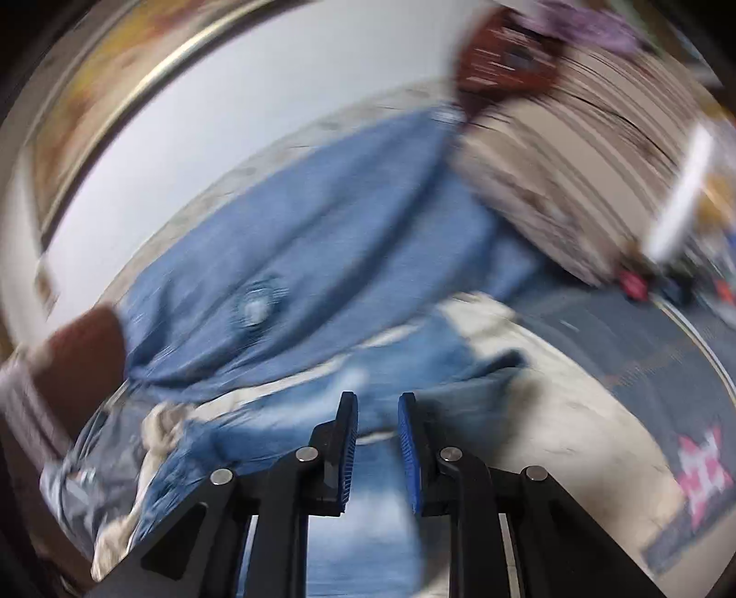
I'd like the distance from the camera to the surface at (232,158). 0.712 m.
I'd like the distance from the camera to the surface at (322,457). 0.079 m.
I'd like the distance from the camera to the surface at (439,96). 0.651 m.
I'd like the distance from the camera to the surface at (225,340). 0.556 m.
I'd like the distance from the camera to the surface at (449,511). 0.061 m.
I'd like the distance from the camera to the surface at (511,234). 0.473 m.
